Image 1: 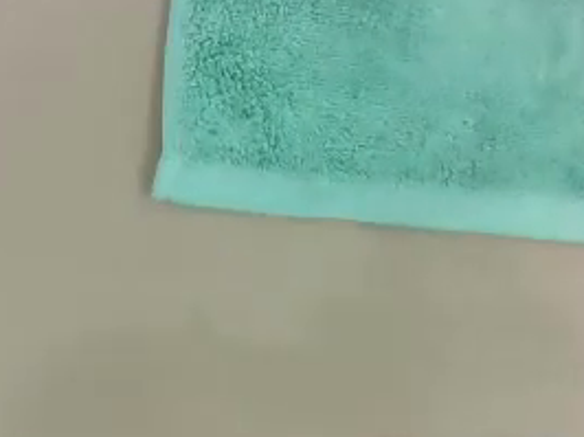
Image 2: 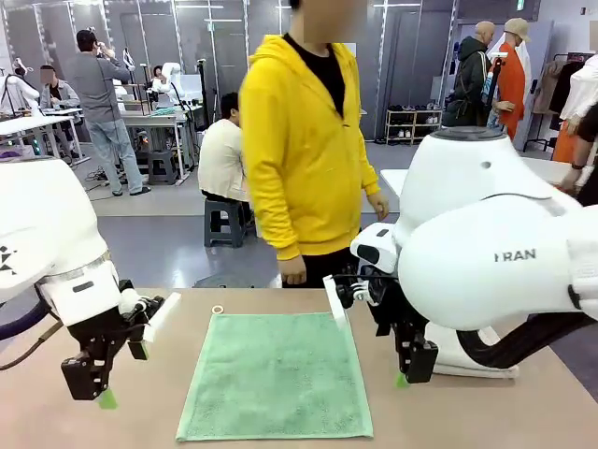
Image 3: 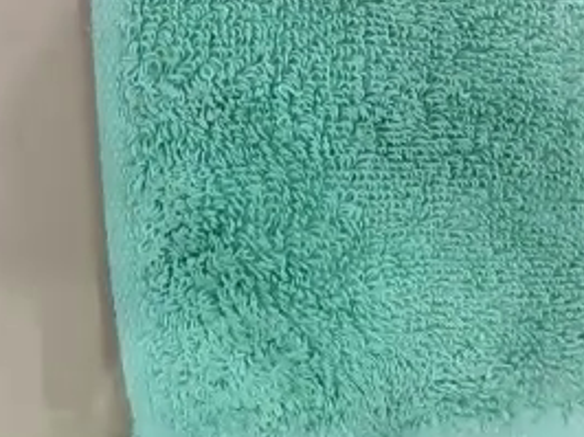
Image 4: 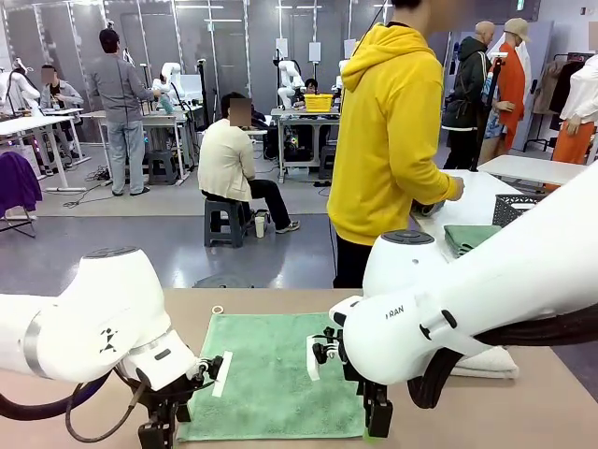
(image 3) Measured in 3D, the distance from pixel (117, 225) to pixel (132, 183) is 0.9 centimeters.
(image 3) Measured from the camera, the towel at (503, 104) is 14.8 centimeters away.
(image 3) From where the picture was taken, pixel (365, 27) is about 14.3 centimeters away.
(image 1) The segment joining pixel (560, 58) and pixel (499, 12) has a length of 3.4 centimeters.
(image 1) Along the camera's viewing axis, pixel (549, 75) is 31.4 centimeters out.
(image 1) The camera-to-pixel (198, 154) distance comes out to 29.0 centimeters.
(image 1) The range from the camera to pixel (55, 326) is 29.5 centimeters.
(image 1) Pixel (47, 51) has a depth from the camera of 26.7 centimeters.
